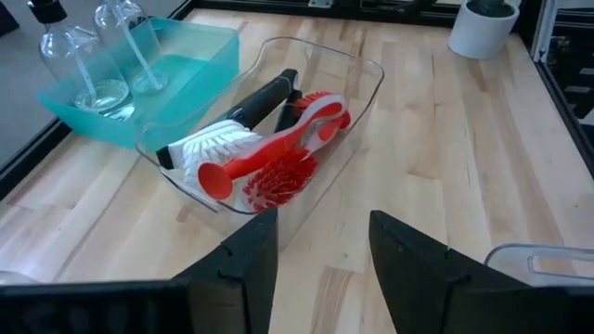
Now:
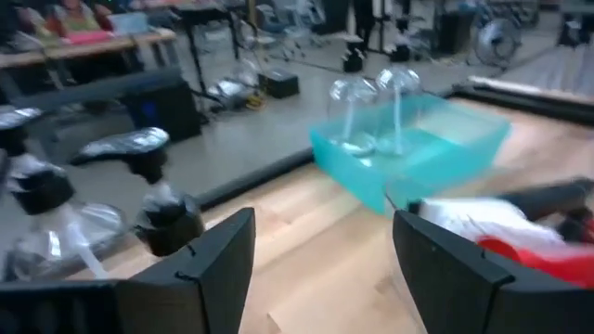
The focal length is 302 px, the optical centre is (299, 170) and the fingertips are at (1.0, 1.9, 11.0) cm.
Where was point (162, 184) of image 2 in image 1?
out of view
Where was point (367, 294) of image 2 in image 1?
[172, 227]
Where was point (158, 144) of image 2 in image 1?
out of view
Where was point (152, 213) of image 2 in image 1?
out of view
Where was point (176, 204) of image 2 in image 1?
out of view
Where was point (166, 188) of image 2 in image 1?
out of view
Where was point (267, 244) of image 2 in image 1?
[58, 238]
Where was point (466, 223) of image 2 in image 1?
[200, 153]
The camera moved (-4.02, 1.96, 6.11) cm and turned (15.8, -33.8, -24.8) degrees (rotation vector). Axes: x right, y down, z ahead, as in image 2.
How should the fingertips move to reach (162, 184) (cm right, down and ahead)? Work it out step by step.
Same point in image 1: out of view, so can't triangulate
Estimated depth: about 15.5 cm
Right of the camera = (x - centre x) * depth / focal length = (162 - 299) * 15.5 / 302 = -7.0 cm
Down from the camera = (y - centre y) * depth / focal length = (184 - 170) * 15.5 / 302 = 0.7 cm
Offset = (right, down, depth) - fingertips = (-7.0, 0.7, 15.5) - (1.0, 1.9, 11.0) = (-8.0, -1.2, 4.5) cm
Between the fingers? no
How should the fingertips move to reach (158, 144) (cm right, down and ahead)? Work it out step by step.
Same point in image 1: out of view, so can't triangulate
Estimated depth: about 14.3 cm
Right of the camera = (x - centre x) * depth / focal length = (158 - 299) * 14.3 / 302 = -6.7 cm
Down from the camera = (y - centre y) * depth / focal length = (144 - 170) * 14.3 / 302 = -1.2 cm
Offset = (right, down, depth) - fingertips = (-6.7, -1.2, 14.3) - (1.0, 1.9, 11.0) = (-7.7, -3.1, 3.3) cm
Between the fingers? no
